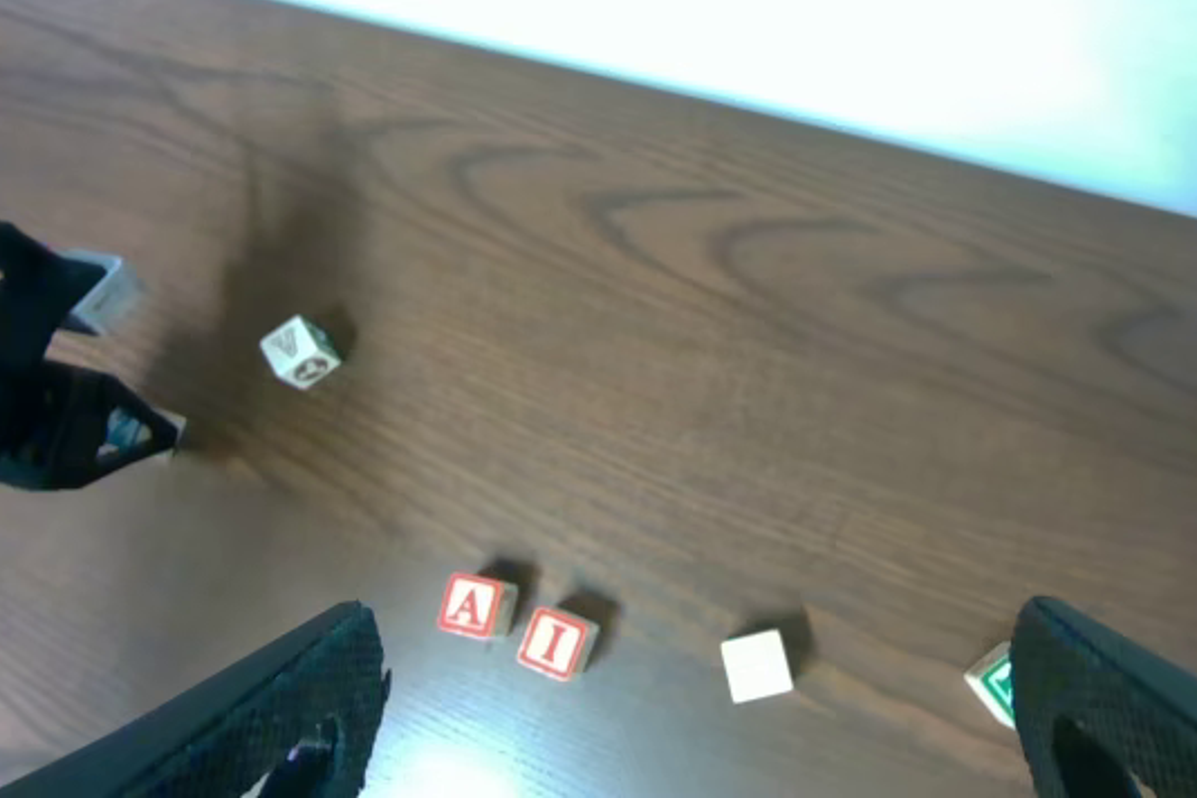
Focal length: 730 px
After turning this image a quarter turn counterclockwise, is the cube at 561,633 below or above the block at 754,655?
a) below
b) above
a
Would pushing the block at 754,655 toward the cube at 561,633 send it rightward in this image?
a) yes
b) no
b
